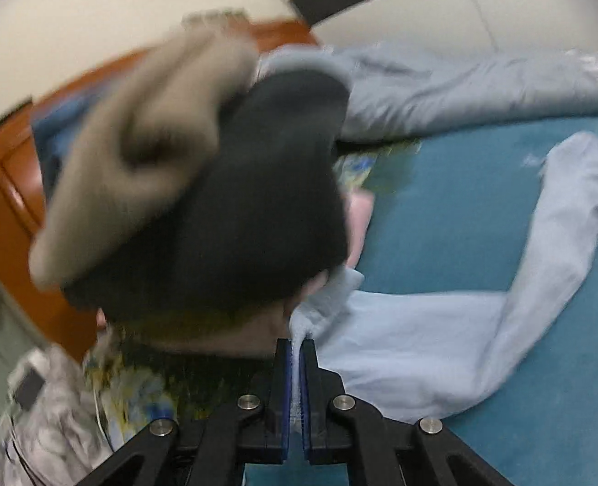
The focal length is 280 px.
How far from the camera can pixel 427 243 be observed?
26.3 centimetres

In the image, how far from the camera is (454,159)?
0.38 meters

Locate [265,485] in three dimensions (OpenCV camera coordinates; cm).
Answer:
(-2.1, 15.7, 13.3)

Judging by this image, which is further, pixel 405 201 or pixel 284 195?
pixel 405 201

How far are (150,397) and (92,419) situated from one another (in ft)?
0.39

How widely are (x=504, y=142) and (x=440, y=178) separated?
0.511ft

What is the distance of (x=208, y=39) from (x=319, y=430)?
0.22 metres

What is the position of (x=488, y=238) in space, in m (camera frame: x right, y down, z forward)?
(0.179, -0.009, 0.224)

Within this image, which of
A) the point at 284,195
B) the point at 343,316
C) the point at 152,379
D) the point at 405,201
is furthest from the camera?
the point at 405,201

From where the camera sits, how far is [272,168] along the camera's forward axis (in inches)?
4.73

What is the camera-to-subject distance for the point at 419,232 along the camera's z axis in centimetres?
28.3

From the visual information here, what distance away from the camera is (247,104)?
0.16 metres

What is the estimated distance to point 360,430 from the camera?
5.9cm

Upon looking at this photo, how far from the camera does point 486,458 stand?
3.54 inches

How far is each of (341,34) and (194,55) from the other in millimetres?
1690

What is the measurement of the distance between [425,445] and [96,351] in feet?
1.77

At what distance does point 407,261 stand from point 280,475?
21.4 centimetres

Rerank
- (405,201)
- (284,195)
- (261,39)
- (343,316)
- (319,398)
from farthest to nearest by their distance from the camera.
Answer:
(261,39)
(405,201)
(343,316)
(284,195)
(319,398)

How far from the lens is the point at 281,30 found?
3.584 feet

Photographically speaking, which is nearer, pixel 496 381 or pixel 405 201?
pixel 496 381

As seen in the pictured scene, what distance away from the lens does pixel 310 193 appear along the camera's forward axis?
11.8 cm

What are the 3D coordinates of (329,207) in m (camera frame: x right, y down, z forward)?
(0.013, -0.015, 0.117)

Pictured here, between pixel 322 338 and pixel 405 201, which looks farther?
pixel 405 201
